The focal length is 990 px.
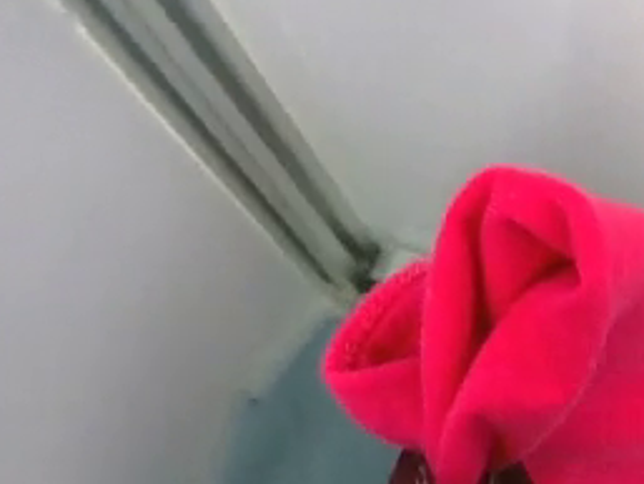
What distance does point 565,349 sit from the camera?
0.127 meters

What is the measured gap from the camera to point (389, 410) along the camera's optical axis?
5.55 inches

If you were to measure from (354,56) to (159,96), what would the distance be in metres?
0.078

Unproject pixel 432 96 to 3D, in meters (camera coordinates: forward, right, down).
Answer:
(0.377, 0.042, -0.054)

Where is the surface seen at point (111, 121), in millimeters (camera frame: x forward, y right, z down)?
(386, -75, -43)

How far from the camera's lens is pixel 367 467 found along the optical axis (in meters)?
0.373

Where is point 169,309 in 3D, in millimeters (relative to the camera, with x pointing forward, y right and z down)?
(436, -64, 30)

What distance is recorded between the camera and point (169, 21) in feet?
1.222

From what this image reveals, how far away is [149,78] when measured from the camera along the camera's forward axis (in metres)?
0.390

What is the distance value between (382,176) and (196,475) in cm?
16.4

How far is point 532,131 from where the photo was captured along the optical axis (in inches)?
14.39

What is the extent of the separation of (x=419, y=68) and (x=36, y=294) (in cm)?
15.8

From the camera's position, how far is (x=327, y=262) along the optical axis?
0.515 m

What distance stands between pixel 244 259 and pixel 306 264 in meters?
0.047

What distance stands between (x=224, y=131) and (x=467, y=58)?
0.121 m

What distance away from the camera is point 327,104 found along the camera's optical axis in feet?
1.369

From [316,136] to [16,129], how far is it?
5.53 inches

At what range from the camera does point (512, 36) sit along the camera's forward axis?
319mm
